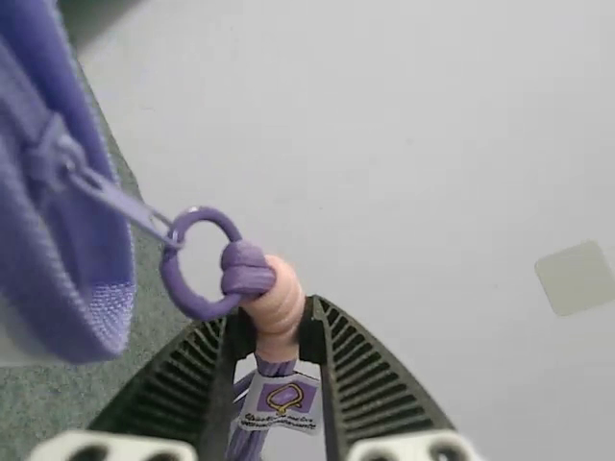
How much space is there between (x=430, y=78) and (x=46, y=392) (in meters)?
0.42

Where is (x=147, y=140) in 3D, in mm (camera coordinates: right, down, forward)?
(-190, -101, 487)

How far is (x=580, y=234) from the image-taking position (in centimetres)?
41.8

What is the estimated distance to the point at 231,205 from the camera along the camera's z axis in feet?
1.58

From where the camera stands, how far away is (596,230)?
0.41m

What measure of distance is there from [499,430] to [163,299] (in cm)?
36.2

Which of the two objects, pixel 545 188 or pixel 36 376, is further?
pixel 545 188

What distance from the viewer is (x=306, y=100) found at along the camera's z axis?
0.46m

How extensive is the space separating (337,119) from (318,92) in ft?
0.12

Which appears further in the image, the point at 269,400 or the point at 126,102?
the point at 126,102

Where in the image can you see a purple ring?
(196, 259)

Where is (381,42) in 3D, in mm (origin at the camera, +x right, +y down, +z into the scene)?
(66, -192, 445)

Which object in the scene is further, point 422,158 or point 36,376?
point 422,158

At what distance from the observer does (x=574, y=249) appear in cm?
41.8

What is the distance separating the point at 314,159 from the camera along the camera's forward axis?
0.46 meters

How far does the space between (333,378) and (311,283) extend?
386 mm

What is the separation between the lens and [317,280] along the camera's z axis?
477 mm

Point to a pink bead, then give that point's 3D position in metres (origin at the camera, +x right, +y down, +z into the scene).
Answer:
(277, 304), at (-0.010, 0.019, 0.111)

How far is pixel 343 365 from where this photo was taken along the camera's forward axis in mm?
97
